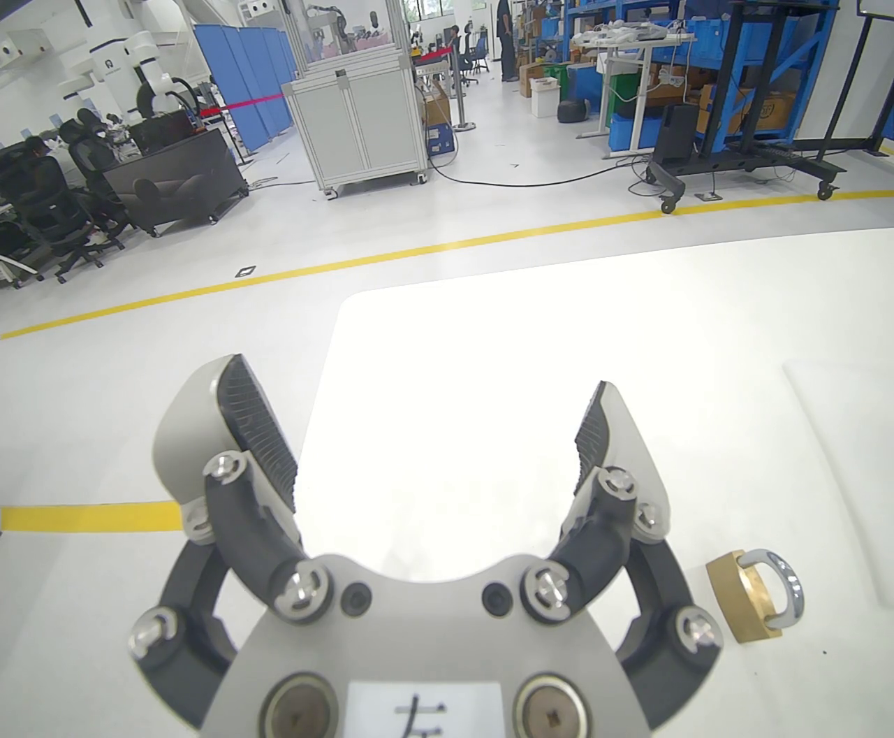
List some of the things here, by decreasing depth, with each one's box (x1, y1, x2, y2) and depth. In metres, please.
- blue plastic bin: [541, 17, 559, 38]; 4.245 m
- blue folding screen: [195, 24, 294, 151]; 4.241 m
- cardboard box: [519, 63, 544, 98]; 4.189 m
- white bucket: [530, 78, 560, 118]; 3.501 m
- blue plastic bin: [427, 123, 455, 156]; 3.273 m
- blue plastic bin: [568, 64, 603, 110]; 3.199 m
- cardboard box: [423, 94, 451, 127]; 3.107 m
- white metal cabinet: [283, 0, 427, 199]; 2.546 m
- black office chair: [59, 119, 132, 236]; 2.521 m
- blue plastic bin: [608, 113, 661, 151]; 2.346 m
- cardboard box: [650, 64, 717, 89]; 1.988 m
- cardboard box: [696, 85, 796, 134]; 1.914 m
- black rolling stand: [645, 0, 845, 213]; 1.822 m
- blue plastic bin: [652, 18, 799, 69]; 1.787 m
- white table: [576, 34, 695, 159]; 1.772 m
- white table: [296, 230, 894, 738]; 0.288 m
- brass padlock: [706, 549, 805, 643]; 0.164 m

